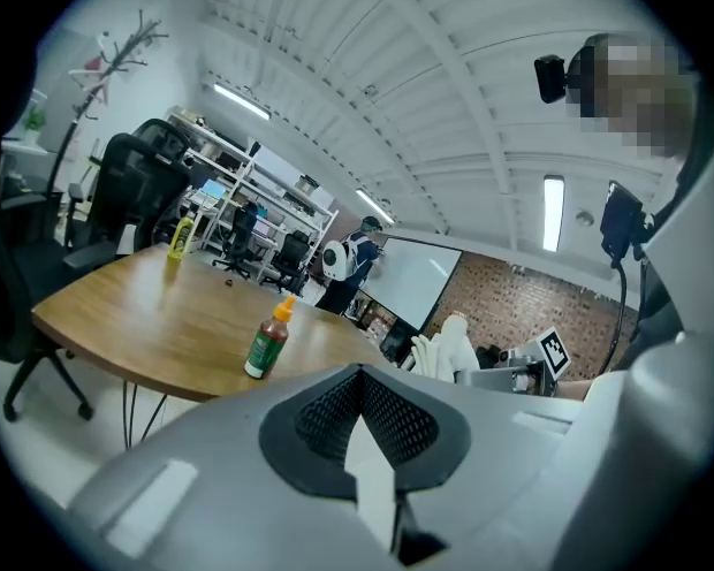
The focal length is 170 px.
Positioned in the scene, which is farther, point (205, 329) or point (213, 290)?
point (213, 290)

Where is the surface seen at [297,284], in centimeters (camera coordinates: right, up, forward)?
(-117.8, 0.9, 335.8)

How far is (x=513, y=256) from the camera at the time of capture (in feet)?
7.948

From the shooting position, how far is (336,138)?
2573mm

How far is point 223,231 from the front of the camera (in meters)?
2.836

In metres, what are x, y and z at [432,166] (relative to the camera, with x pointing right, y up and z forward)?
(1.136, 1.802, 2.184)

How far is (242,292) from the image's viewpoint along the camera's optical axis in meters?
0.572

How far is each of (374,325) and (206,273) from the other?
318.6cm

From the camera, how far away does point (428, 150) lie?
6.319ft

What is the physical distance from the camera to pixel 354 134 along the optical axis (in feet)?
7.500

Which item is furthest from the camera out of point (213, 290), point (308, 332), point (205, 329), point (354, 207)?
point (354, 207)

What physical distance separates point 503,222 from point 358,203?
350.2 cm

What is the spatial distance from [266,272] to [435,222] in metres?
3.615

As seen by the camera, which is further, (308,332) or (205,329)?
(308,332)

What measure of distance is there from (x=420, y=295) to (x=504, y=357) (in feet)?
5.103

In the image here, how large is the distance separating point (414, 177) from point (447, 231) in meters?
1.611

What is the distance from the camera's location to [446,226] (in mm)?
3523

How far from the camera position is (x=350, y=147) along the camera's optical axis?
2693mm

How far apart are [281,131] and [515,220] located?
451.3 cm

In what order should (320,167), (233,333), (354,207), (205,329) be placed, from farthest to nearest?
(354,207) → (320,167) → (233,333) → (205,329)

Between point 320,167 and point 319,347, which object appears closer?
point 319,347

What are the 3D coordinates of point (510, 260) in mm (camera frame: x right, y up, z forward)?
(2690, 421, 2432)

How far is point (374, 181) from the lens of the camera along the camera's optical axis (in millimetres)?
3444
